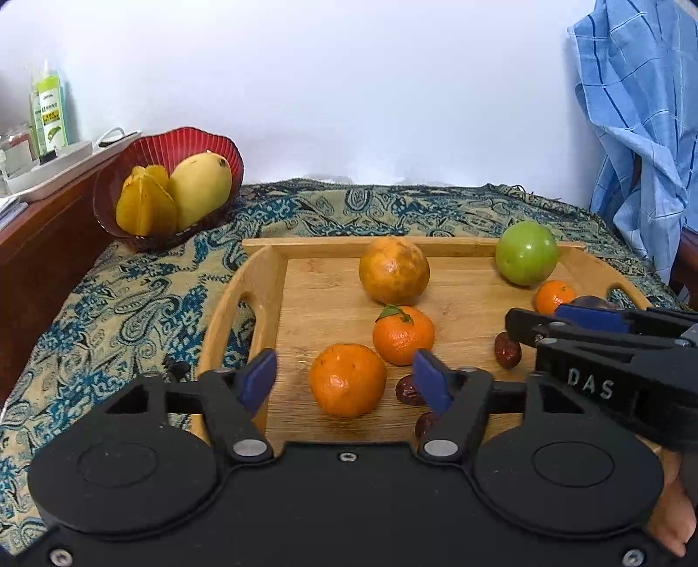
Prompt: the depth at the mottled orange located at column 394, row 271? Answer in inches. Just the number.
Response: 9

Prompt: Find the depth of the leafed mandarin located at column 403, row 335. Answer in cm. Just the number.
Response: 19

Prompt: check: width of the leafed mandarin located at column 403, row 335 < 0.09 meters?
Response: Yep.

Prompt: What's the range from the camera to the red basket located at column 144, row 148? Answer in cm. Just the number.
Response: 41

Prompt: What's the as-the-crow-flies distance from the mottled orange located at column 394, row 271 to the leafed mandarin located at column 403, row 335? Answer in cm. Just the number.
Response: 5

